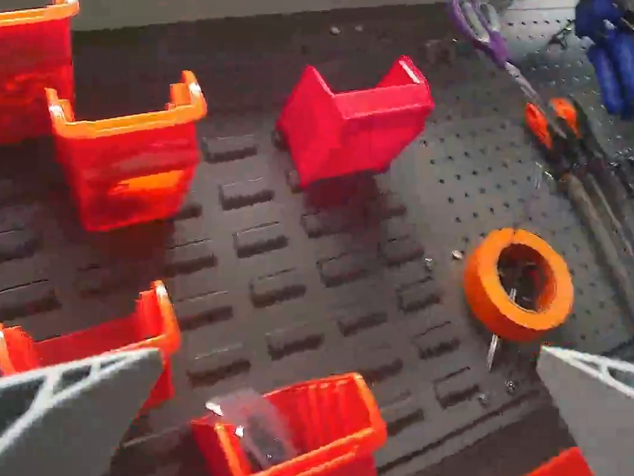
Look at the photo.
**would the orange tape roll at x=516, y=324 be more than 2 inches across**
Yes

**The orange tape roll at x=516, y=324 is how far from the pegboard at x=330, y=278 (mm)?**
Around 192 millimetres

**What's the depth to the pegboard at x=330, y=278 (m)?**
Around 0.578 metres

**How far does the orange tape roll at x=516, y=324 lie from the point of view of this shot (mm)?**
Around 577 millimetres

